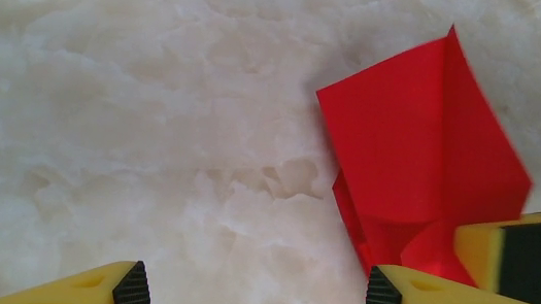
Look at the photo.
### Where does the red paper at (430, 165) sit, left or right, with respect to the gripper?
right

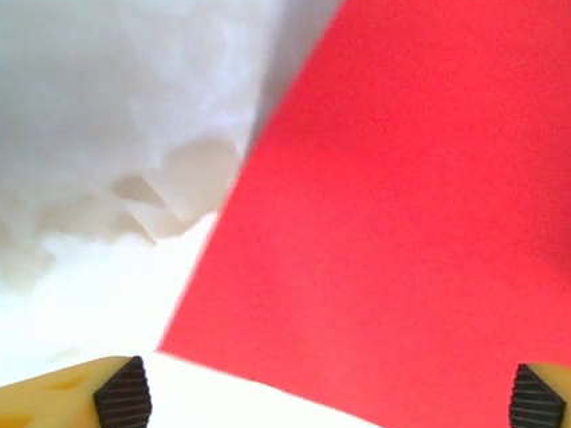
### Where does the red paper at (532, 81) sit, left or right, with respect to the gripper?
right

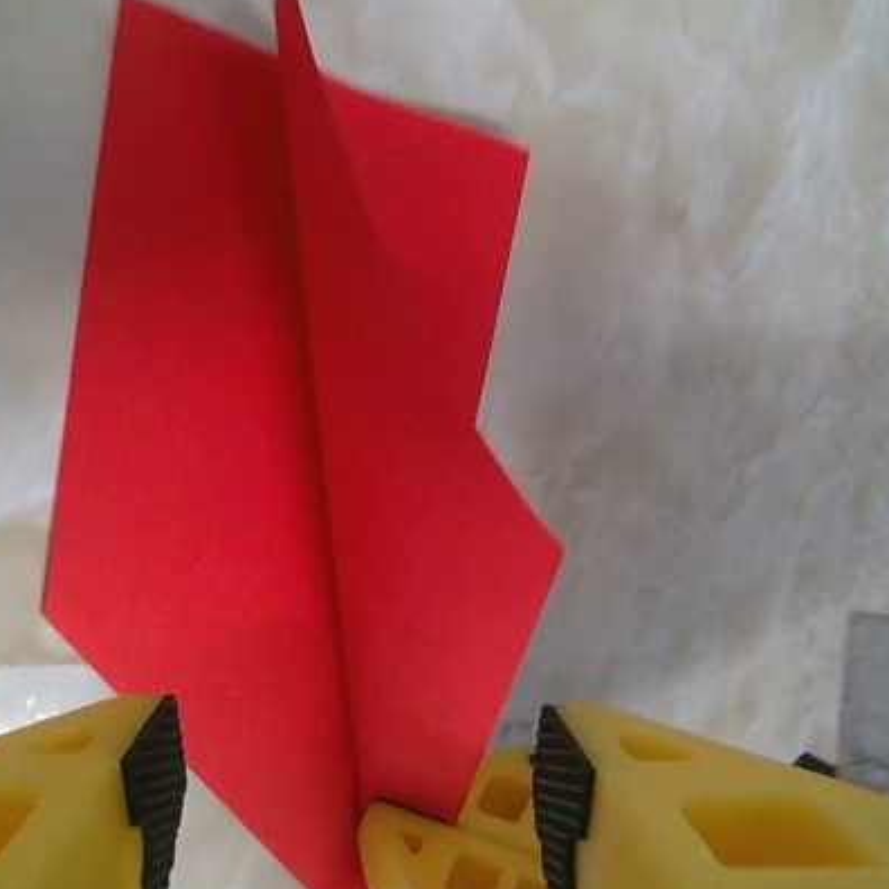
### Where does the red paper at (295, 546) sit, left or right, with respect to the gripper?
left

